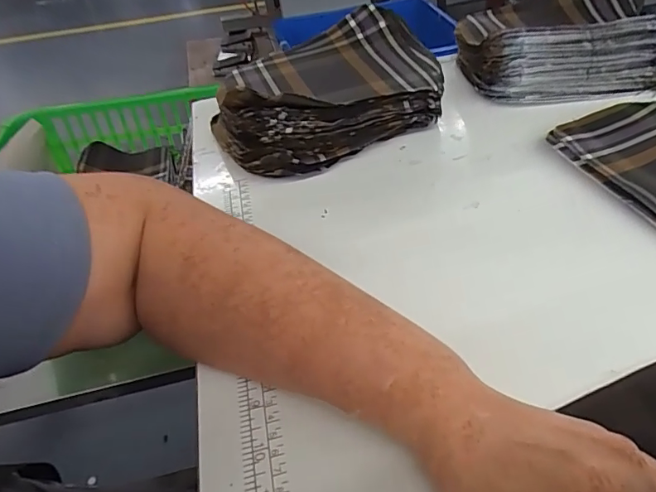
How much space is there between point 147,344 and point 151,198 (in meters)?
0.387

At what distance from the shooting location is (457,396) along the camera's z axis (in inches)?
8.79

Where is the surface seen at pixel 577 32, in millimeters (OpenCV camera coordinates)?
(253, -216, 452)

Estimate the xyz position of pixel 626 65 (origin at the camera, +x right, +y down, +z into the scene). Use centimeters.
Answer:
(31.5, -19.0, 46.8)

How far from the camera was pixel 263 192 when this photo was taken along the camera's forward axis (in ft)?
1.425

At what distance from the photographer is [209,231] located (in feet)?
0.925

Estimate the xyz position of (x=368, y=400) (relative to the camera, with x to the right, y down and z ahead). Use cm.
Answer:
(2.0, 7.6, 23.5)

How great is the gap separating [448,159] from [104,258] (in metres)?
0.306

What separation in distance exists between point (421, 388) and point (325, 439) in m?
0.077

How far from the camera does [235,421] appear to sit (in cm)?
28.6

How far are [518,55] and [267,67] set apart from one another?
25.3cm

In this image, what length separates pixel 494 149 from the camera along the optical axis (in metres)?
0.446

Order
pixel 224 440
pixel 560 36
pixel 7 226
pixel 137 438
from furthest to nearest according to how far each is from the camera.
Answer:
pixel 137 438
pixel 560 36
pixel 224 440
pixel 7 226

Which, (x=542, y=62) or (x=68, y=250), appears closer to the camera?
(x=68, y=250)

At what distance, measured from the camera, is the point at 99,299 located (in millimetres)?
270

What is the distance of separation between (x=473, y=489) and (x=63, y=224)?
0.788ft

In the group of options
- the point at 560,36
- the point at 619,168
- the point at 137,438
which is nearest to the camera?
the point at 619,168

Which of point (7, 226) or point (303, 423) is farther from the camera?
point (303, 423)

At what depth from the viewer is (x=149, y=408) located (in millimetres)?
1103

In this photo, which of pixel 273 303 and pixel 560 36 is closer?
pixel 273 303

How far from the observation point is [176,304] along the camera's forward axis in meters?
0.276

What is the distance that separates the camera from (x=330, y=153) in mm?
427
